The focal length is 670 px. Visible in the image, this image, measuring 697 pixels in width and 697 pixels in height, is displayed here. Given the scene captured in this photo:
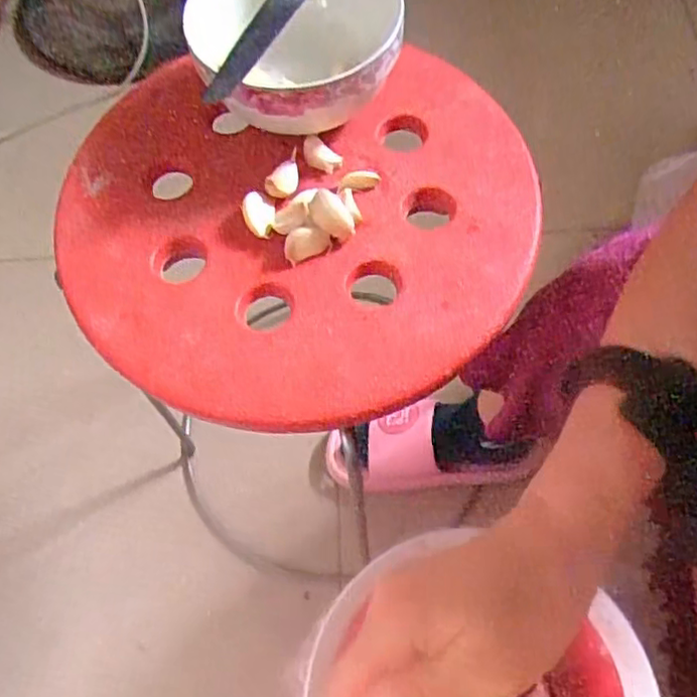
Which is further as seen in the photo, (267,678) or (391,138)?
(267,678)

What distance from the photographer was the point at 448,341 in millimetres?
372

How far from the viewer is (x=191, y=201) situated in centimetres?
42.2

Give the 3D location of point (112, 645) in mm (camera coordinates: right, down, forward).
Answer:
(-274, 344, 772)

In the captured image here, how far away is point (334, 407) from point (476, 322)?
3.75 inches

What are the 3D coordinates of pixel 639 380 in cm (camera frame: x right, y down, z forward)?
(12.7, 1.4, 29.1)

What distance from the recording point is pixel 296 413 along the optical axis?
1.161 ft

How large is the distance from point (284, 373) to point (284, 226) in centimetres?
9.1

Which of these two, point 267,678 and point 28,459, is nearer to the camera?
point 267,678

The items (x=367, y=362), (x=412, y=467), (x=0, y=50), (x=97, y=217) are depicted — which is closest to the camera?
(x=367, y=362)

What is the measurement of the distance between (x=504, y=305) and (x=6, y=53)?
1.048 metres

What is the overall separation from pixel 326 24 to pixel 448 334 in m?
0.237

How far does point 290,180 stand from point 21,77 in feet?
3.010

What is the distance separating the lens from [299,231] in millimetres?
389

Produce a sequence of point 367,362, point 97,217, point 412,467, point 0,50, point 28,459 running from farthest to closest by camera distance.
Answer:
1. point 0,50
2. point 28,459
3. point 412,467
4. point 97,217
5. point 367,362

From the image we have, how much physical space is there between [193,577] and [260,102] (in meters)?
0.591

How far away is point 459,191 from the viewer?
423 millimetres

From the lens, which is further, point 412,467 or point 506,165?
point 412,467

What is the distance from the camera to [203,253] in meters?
0.410

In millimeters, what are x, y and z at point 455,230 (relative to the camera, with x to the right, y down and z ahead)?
(66, -72, 407)

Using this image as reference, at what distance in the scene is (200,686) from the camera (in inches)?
29.82

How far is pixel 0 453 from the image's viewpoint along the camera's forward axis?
0.844 metres

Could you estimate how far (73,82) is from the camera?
109.2 centimetres
